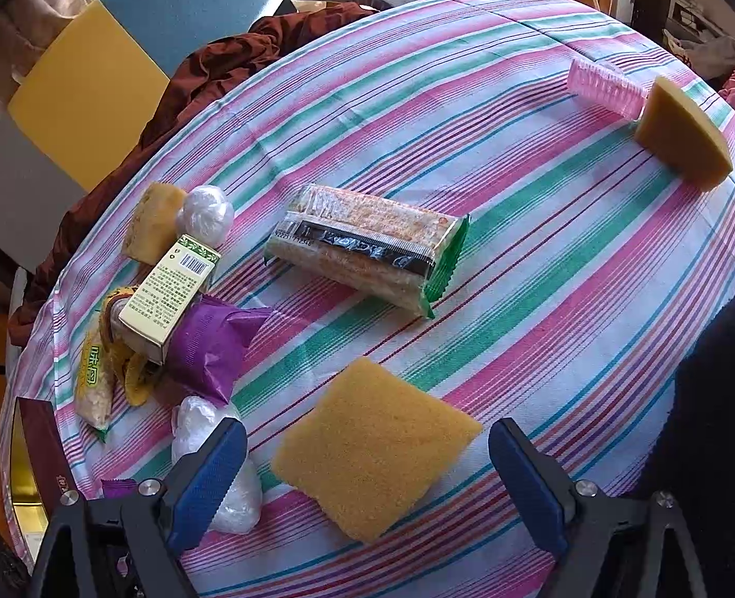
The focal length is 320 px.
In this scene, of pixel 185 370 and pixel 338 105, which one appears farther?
pixel 338 105

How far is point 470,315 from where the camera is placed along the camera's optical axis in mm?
149

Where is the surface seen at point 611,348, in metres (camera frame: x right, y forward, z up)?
(0.120, 0.122, -0.021)

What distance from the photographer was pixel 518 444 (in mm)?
84

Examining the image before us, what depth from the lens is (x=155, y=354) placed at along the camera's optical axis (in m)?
0.147

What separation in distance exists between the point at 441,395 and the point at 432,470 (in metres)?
0.046

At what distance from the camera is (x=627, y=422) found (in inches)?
4.19

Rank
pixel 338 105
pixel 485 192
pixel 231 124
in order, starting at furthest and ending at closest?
pixel 231 124 → pixel 338 105 → pixel 485 192

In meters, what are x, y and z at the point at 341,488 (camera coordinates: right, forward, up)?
(-0.010, 0.102, -0.069)

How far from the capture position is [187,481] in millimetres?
68

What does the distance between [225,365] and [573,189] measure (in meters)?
0.222

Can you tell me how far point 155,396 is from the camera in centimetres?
18.5

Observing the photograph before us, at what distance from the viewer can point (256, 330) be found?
0.548 ft

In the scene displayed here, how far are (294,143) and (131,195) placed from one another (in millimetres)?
228

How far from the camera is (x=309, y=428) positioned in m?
0.114

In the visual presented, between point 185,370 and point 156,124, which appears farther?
point 156,124

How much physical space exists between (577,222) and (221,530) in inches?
9.97

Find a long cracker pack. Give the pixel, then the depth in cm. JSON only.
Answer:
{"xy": [368, 248], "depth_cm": 15.4}

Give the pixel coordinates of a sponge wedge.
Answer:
(683,133)
